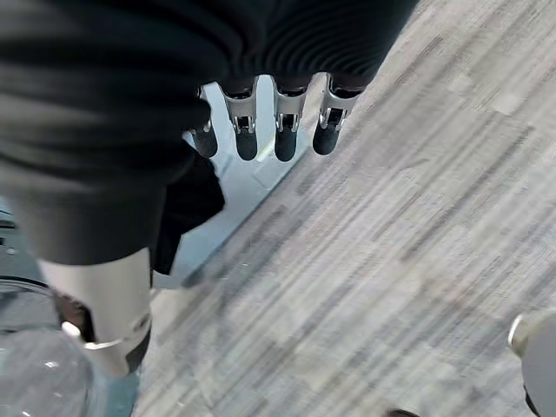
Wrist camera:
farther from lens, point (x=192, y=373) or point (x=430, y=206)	point (x=192, y=373)
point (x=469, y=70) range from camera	584 mm
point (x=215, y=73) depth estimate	62 mm
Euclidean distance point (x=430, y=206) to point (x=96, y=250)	605 mm
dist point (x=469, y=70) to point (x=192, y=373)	924 mm
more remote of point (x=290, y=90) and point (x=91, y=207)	point (x=290, y=90)
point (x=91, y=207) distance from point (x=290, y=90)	99 mm
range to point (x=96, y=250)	62 mm
